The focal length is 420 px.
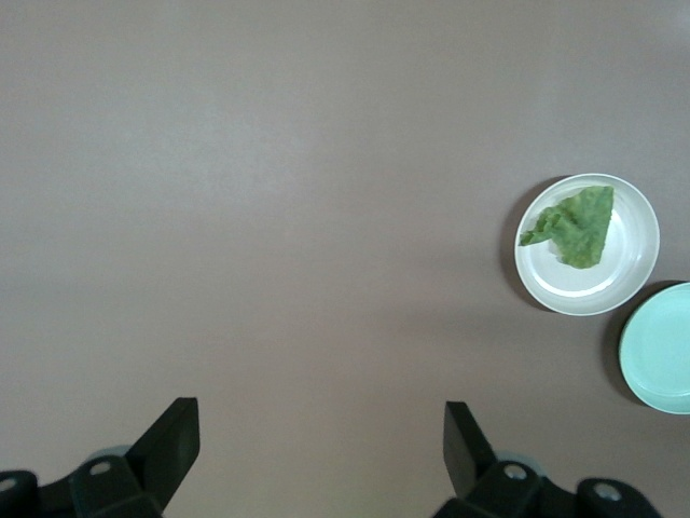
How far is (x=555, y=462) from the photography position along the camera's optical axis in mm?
648

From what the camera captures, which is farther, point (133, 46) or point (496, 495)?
point (133, 46)

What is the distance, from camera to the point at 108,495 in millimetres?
93

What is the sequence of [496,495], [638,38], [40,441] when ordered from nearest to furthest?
[496,495]
[638,38]
[40,441]

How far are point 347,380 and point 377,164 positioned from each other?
0.32m

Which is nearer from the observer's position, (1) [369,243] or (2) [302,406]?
(1) [369,243]

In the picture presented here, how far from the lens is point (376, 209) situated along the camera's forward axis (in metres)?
0.59

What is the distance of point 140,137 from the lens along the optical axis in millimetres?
582

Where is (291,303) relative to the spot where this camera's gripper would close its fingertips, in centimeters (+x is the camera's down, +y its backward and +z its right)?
(-0.3, -45.1, -7.3)

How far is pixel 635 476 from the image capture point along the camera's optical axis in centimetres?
65.0

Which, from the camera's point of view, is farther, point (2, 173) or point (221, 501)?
point (221, 501)

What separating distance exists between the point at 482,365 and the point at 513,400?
0.08m

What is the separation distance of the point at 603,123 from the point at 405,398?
19.01 inches

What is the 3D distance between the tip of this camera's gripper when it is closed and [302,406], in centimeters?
50.4

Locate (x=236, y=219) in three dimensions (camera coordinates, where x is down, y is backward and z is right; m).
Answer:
(-0.063, -0.598, -0.160)

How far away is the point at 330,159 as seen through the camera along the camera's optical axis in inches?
22.99

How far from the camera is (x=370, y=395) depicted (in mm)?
636

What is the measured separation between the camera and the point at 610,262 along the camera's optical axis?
590 mm

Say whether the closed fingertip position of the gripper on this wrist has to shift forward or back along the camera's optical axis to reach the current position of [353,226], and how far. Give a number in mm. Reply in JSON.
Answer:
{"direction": "forward", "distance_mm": 433}

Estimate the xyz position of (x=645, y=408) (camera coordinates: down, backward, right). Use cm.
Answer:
(22.1, -63.3, 45.4)

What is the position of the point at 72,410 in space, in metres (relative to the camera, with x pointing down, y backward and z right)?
(0.229, -0.646, -0.430)

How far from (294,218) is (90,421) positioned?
1.493ft

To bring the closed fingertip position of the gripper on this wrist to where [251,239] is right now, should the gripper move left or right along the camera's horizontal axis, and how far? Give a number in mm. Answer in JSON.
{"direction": "left", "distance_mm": 129}

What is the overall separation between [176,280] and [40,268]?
0.666 ft

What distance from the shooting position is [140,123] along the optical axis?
579mm

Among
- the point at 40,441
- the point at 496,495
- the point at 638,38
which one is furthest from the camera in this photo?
the point at 40,441

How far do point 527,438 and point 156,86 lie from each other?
0.75 metres
